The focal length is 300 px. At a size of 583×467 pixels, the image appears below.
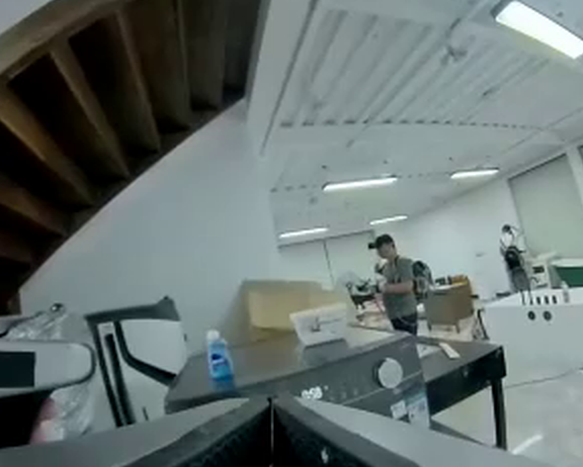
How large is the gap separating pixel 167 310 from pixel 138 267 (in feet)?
1.71

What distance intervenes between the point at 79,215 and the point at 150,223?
47.8 cm

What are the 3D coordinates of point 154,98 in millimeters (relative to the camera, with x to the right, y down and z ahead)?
(-794, -812, 1626)

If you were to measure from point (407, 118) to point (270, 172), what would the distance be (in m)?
1.96

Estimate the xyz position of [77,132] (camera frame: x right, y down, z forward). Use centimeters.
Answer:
(-103.0, -50.9, 125.7)

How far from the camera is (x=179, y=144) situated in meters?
2.01

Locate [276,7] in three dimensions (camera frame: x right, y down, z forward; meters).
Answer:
(-0.061, -1.149, 1.357)

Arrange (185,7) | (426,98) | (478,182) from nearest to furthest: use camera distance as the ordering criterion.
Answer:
(185,7)
(426,98)
(478,182)

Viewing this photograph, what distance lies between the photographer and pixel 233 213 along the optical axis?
2.16m

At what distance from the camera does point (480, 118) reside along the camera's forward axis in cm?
359.2

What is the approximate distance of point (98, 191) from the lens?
180.2 cm

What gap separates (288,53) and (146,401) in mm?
2070

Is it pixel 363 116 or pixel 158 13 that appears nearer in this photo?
pixel 158 13

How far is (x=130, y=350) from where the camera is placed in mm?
1251

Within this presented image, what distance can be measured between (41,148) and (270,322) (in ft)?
4.34

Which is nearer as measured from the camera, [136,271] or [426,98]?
[136,271]

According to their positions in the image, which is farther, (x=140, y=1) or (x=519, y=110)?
(x=519, y=110)

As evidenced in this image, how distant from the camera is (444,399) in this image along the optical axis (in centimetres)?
106.8

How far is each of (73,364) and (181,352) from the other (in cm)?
147.3

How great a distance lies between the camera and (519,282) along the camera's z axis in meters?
4.61

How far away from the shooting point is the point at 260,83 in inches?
76.81

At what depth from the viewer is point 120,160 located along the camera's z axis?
1.68 meters

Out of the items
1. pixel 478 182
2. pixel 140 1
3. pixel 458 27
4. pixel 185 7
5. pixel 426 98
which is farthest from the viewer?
pixel 478 182
